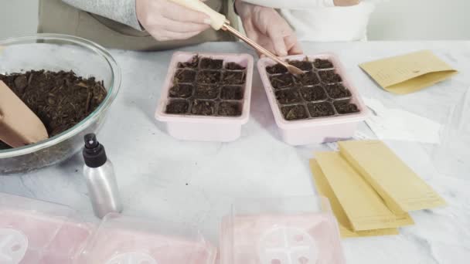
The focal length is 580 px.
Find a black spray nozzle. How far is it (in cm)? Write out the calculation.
Pixel: (93, 151)
Endpoints: (89, 133), (97, 166)
Size in the image = √((97 − 89)² + (166 − 133)²) = 34 px
Real size ≈ 4.3 cm
Distance = focal length × real size ÷ size in the image = 580 × 4.3 ÷ 34 = 73.4 cm
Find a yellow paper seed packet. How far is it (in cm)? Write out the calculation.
Pixel: (389, 176)
Endpoints: (342, 141), (430, 208)
Size in the image = √((430 − 342)² + (208 − 141)²) = 111 px
Real size ≈ 16.4 cm
Distance = focal length × real size ÷ size in the image = 580 × 16.4 ÷ 111 = 85.7 cm
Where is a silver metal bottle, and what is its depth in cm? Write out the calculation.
Pixel: (100, 178)
Endpoints: (89, 133), (108, 212)
Size in the image = √((108 − 89)² + (212 − 133)²) = 81 px
Real size ≈ 10.9 cm
Distance = focal length × real size ÷ size in the image = 580 × 10.9 ÷ 81 = 78.0 cm
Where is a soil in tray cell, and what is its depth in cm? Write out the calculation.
Pixel: (294, 113)
Endpoints: (280, 111), (306, 113)
Size in the image = √((306 − 280)² + (113 − 111)²) = 26 px
Real size ≈ 4.1 cm
Distance = focal length × real size ÷ size in the image = 580 × 4.1 ÷ 26 = 91.5 cm
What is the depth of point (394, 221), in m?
0.822
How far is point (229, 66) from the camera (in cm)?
104.2
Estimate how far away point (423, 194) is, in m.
0.848
